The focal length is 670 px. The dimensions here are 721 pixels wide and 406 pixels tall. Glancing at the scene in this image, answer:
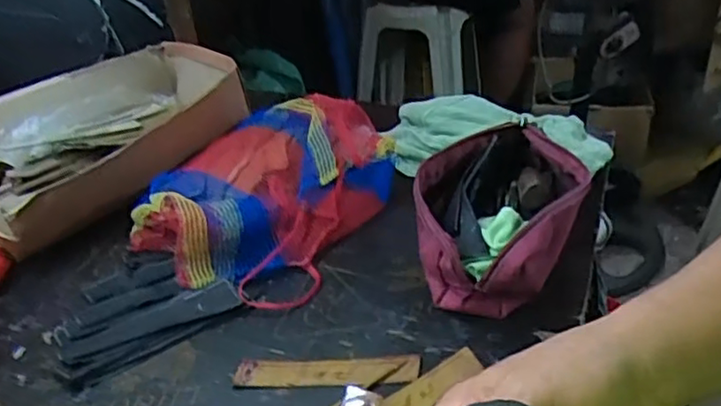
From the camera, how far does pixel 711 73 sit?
67.18 inches

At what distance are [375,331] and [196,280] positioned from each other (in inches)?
5.80

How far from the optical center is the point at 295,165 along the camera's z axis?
590 millimetres

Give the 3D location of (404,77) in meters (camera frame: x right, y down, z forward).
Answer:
(0.160, -0.460, 2.440)

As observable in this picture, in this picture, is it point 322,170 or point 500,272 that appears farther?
point 322,170

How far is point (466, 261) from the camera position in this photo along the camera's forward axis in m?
0.481

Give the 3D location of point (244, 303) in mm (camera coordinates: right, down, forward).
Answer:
(-88, 76, 504)

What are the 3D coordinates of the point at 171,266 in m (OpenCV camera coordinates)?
(-0.153, 0.052, 0.540)

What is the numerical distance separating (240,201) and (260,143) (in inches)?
4.26

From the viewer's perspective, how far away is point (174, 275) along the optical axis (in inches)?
20.80

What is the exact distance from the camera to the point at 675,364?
29.3 cm

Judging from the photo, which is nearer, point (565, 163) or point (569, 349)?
point (569, 349)

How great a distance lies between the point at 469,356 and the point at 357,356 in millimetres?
77

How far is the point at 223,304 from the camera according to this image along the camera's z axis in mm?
502

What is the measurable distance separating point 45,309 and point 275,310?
7.33 inches

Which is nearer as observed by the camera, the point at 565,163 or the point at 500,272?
the point at 500,272

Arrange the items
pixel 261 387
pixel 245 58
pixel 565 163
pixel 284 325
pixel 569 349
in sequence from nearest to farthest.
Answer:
pixel 569 349
pixel 261 387
pixel 284 325
pixel 565 163
pixel 245 58

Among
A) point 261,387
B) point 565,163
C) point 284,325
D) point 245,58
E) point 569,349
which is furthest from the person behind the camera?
point 245,58

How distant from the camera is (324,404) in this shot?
42.2cm

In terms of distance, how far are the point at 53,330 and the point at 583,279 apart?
0.404 m

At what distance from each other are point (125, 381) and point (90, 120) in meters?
0.373

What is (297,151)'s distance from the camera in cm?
61.2

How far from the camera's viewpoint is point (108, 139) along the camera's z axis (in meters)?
0.671
